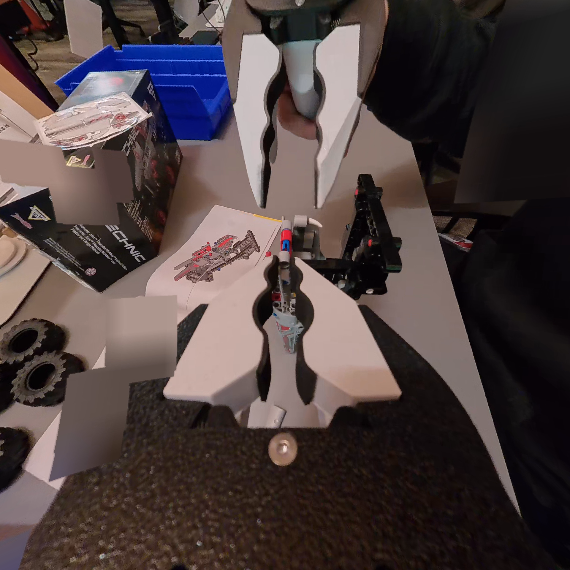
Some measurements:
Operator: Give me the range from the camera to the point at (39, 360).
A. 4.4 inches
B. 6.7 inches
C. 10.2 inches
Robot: C
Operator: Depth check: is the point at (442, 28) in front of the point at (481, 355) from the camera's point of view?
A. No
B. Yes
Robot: B
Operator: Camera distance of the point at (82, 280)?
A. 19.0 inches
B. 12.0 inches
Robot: B
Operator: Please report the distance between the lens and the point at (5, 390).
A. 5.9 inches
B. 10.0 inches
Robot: B
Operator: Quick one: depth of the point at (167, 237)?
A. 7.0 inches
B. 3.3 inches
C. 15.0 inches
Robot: C
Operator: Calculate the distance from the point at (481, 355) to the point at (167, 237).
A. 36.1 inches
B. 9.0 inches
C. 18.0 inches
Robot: C
